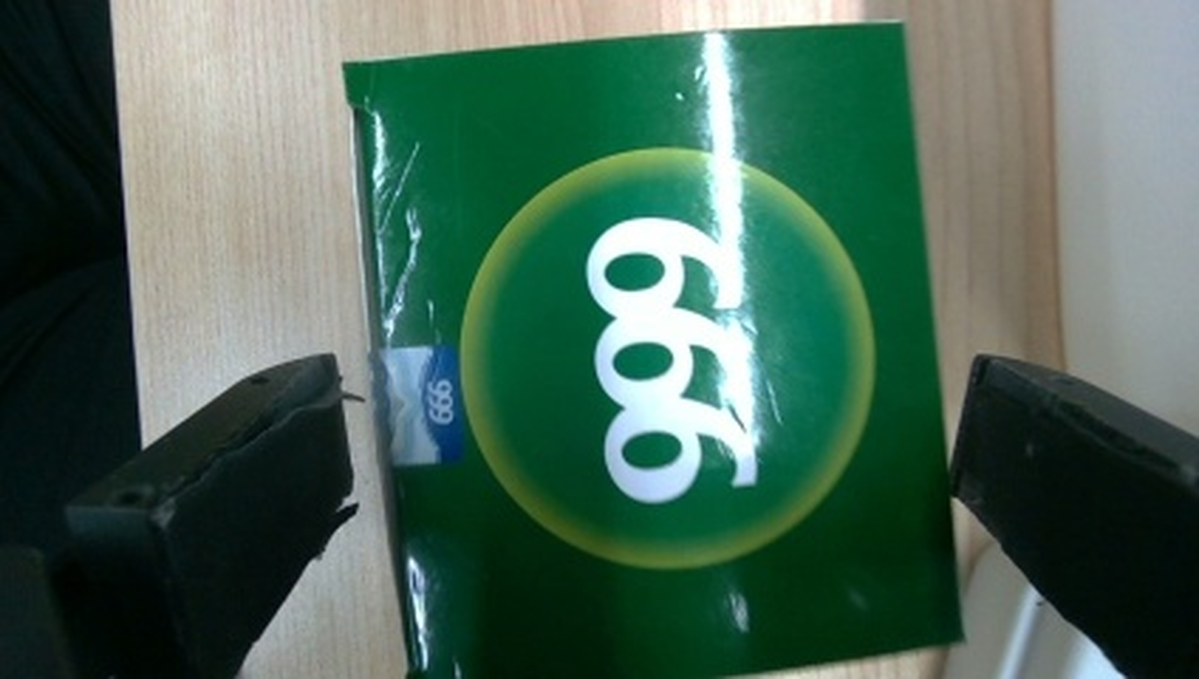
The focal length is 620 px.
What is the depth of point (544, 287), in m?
0.08
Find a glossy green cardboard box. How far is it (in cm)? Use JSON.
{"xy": [654, 360], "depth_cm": 7.9}
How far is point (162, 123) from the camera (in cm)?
14.9
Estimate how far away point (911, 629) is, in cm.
8.1
